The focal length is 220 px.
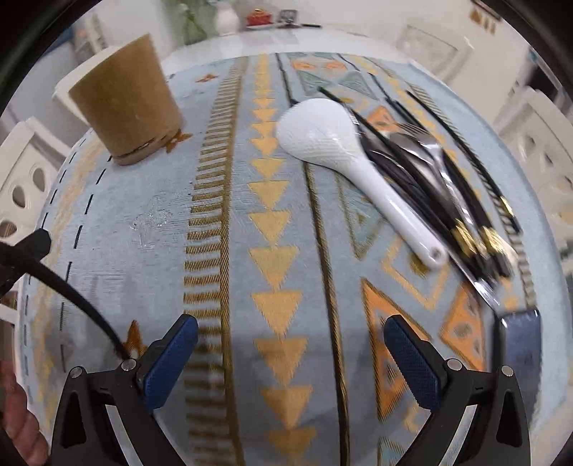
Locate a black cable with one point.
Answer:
[54, 280]

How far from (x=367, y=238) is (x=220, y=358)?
11.5 centimetres

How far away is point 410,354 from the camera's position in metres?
0.077

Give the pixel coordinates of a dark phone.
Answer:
(521, 341)

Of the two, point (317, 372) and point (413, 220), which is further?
point (413, 220)

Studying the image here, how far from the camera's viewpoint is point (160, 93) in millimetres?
143

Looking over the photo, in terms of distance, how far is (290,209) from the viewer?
0.474 ft

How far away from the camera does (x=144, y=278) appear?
5.08 inches

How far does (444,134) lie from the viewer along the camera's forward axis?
0.599 ft

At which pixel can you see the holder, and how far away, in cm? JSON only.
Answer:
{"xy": [127, 102], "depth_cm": 11.8}

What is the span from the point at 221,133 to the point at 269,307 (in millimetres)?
167

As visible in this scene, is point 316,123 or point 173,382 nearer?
point 173,382

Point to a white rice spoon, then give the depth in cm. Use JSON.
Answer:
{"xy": [344, 158], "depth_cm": 14.5}

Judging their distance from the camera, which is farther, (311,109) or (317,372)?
(311,109)

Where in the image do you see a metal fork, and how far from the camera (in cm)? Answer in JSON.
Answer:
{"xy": [428, 147], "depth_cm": 14.2}

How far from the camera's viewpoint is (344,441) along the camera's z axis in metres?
0.088

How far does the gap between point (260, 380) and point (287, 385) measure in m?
0.015

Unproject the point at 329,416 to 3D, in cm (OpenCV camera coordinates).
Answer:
(2.2, 8.8, 9.5)

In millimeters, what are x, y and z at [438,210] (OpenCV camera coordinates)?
(109, -32, 130)

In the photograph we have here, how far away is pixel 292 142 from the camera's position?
6.28 inches

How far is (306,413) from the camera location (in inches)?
3.80

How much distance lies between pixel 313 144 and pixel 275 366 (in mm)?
151
